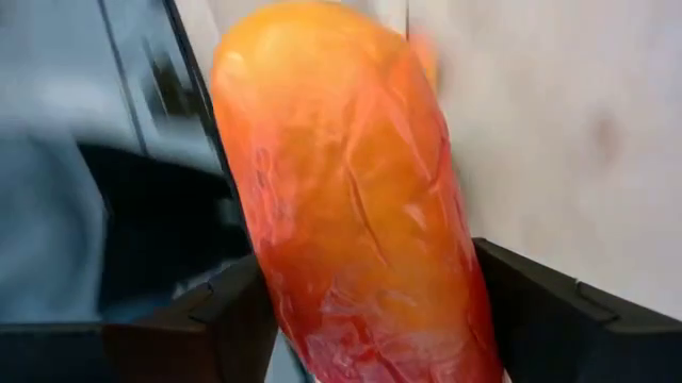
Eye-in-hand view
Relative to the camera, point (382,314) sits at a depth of 6.9 cm.
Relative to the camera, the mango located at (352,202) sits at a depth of 6.6 cm.
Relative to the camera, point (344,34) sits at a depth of 6.5 cm.
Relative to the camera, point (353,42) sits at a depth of 6.5 cm.
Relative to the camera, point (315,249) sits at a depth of 6.8 cm.
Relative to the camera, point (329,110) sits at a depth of 6.4 cm.
